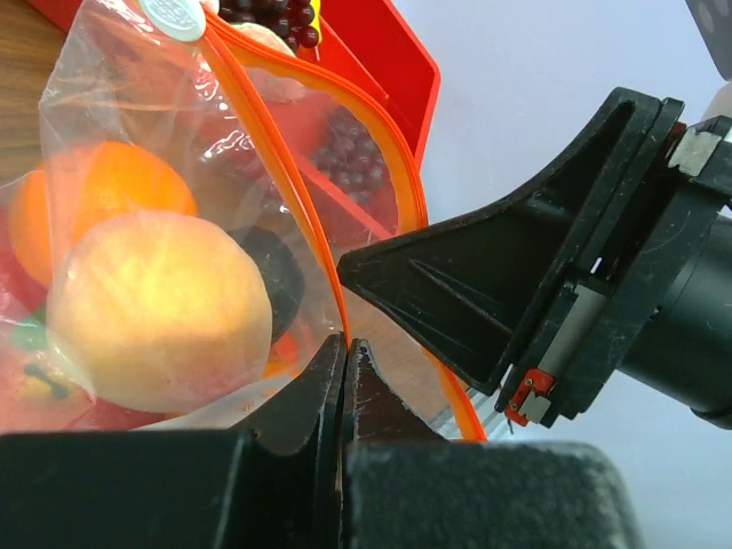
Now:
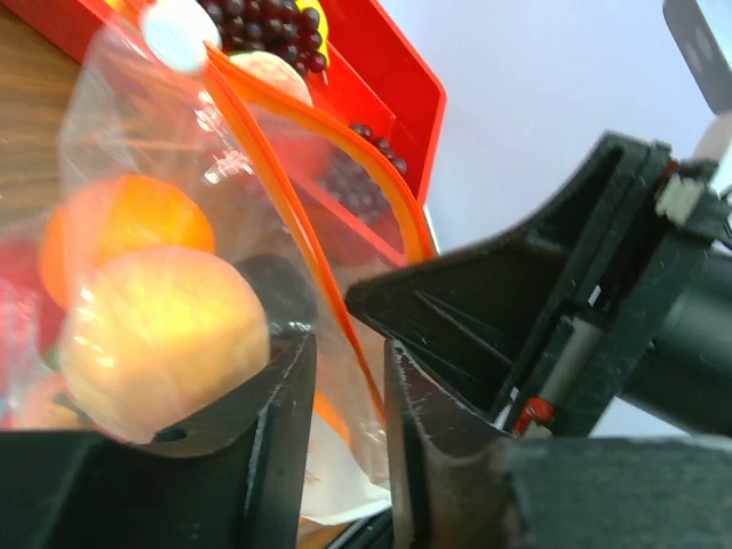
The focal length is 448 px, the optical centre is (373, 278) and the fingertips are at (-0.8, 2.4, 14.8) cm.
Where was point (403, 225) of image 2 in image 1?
[399, 192]
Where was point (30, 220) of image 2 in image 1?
[3, 186]
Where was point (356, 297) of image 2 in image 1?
[349, 268]
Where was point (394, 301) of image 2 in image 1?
[388, 271]
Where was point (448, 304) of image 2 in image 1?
[444, 273]
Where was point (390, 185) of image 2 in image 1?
[391, 147]
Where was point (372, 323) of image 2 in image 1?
[365, 294]
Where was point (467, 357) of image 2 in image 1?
[463, 328]
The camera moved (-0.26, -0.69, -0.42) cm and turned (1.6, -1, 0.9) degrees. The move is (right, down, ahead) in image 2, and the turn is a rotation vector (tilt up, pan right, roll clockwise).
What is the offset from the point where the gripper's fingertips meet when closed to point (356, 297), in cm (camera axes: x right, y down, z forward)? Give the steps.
Match in image 1: (349, 268)
Lens distortion: small
Corrected for the turn = (349, 268) rotated by (-1.6, 1, -0.9) degrees = (357, 281)
Disparity in y = 281 - 297 = -16 px
Pixels from centre = 281 - 278 = 3 px
Depth = (focal length * move down - pixels from centre * move ahead) / disparity = (448 * (-0.69) - 3 * (-0.42)) / (-16) = (-309.12 - (-1.26)) / (-16) = -307.86 / (-16) = 19.2 cm
Right of the camera = (x - centre x) * depth / focal length = (356 - 373) * 19.2 / 448 = -0.7 cm
Down from the camera = (y - centre y) * depth / focal length = (297 - 278) * 19.2 / 448 = 0.8 cm
Offset = (right, down, depth) - fingertips = (-0.7, 0.8, 19.2) - (-0.8, 2.4, 14.8) = (0.1, -1.6, 4.4) cm
Between the fingers? no
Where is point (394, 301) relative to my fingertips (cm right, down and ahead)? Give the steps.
Match in image 1: (388, 271)
Lens distortion: small
Corrected for the turn = (388, 271) rotated by (-1.6, 1, -0.9) degrees = (396, 283)
Disparity in y = 283 - 301 = -18 px
Pixels from centre = 283 - 278 = 5 px
Depth = (focal length * move down - pixels from centre * move ahead) / disparity = (448 * (-0.69) - 5 * (-0.42)) / (-18) = (-309.12 - (-2.1)) / (-18) = -307.02 / (-18) = 17.1 cm
Right of the camera = (x - centre x) * depth / focal length = (394 - 373) * 17.1 / 448 = 0.8 cm
Down from the camera = (y - centre y) * depth / focal length = (301 - 278) * 17.1 / 448 = 0.9 cm
Offset = (right, down, depth) - fingertips = (0.8, 0.9, 17.1) - (-0.8, 2.4, 14.8) = (1.6, -1.5, 2.3) cm
Between the fingers? no
